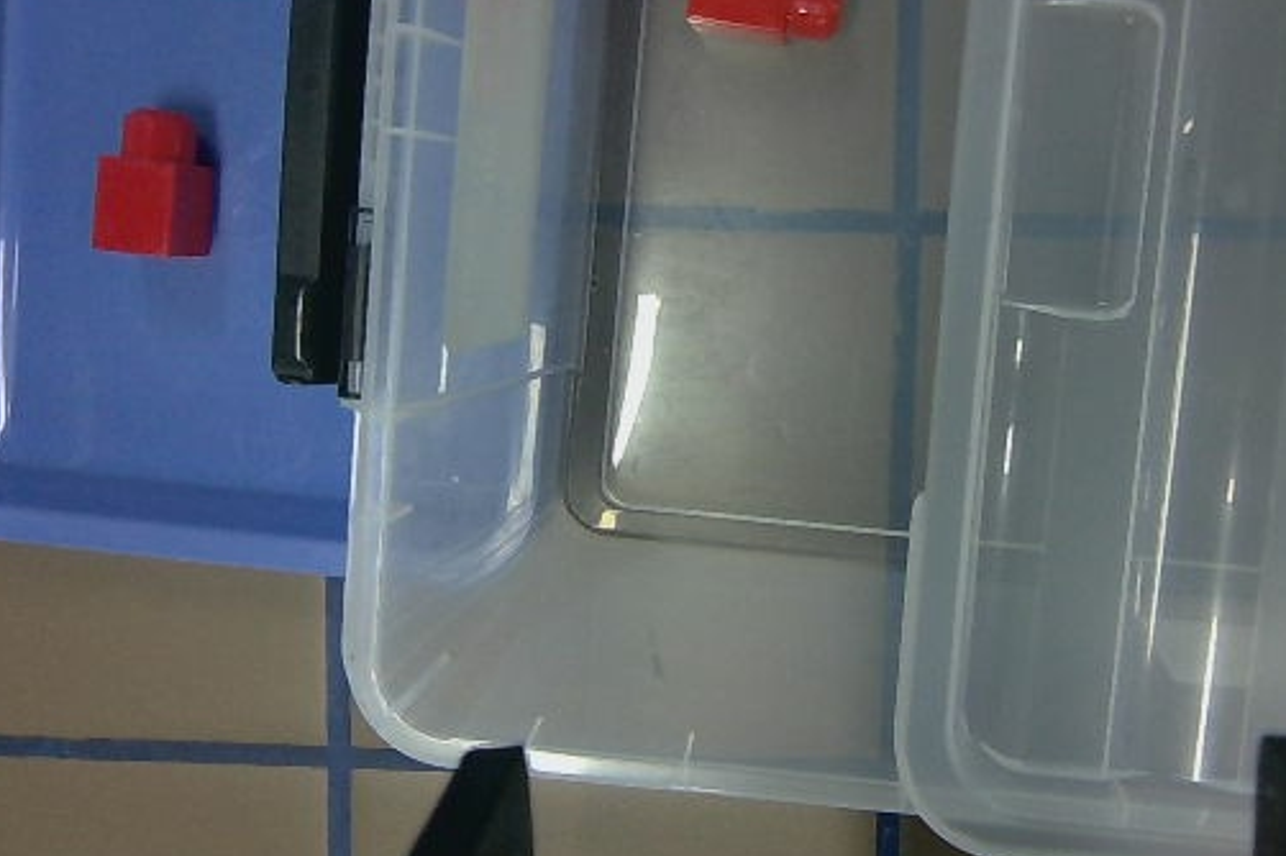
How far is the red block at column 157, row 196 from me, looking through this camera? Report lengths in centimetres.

46.0 cm

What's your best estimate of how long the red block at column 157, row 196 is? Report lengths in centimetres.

5.7 cm

